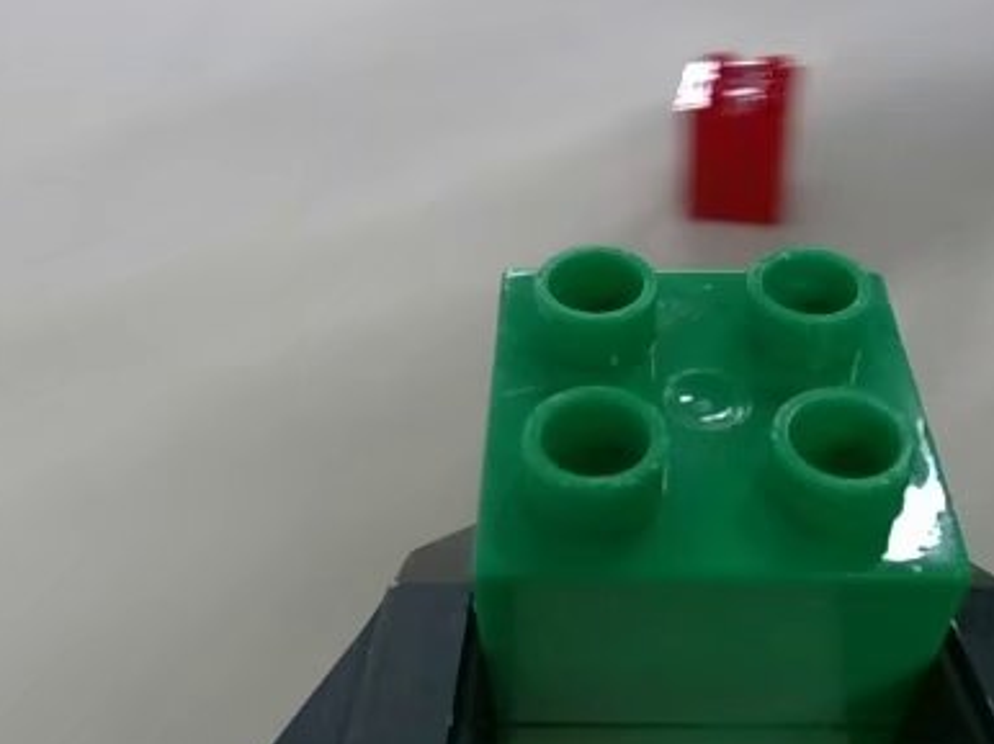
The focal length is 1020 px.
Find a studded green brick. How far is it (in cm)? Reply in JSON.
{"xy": [709, 485], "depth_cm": 7.3}
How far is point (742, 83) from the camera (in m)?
0.296
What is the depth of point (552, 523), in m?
0.070
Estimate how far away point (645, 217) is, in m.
0.320
